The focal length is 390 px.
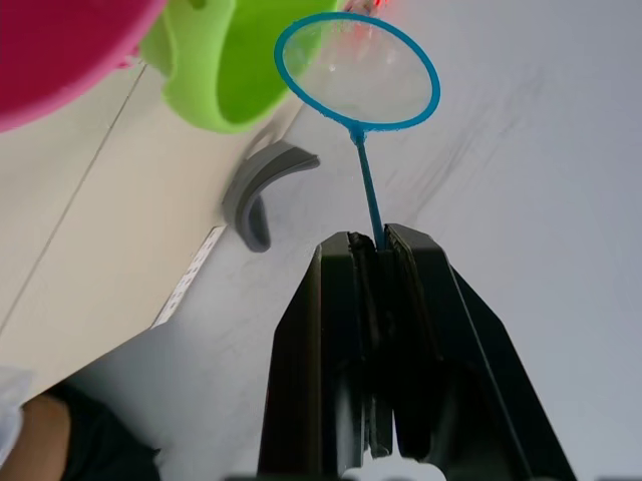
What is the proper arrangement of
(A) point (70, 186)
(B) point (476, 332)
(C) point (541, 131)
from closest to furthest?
(B) point (476, 332) → (A) point (70, 186) → (C) point (541, 131)

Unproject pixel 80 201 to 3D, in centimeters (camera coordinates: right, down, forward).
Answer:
(-16.4, -2.4, 26.5)

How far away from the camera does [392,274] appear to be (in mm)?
75

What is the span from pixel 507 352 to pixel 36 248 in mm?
293

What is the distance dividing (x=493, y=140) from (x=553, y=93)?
0.102 m

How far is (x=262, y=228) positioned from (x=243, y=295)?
0.428 ft

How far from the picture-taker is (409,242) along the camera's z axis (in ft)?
0.253

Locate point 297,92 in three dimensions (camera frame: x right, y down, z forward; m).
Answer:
(-0.010, -0.062, 0.167)

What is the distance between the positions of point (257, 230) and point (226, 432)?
43.0cm

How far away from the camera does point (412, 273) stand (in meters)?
0.068

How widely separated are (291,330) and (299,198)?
0.553m

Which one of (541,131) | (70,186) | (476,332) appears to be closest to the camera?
(476,332)

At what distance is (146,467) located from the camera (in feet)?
2.403

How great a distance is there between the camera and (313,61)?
17.9 centimetres

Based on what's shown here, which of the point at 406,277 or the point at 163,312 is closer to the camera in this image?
the point at 406,277

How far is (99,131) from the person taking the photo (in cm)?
23.6

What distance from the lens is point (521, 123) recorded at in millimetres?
552

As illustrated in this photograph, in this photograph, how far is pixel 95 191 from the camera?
0.272 metres

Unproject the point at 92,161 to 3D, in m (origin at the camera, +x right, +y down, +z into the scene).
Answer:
(-0.147, -0.049, 0.249)

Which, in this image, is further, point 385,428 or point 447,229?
point 447,229

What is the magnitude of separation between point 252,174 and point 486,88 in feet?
1.150

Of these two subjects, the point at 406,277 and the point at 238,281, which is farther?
the point at 238,281

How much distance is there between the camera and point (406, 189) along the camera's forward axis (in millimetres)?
570
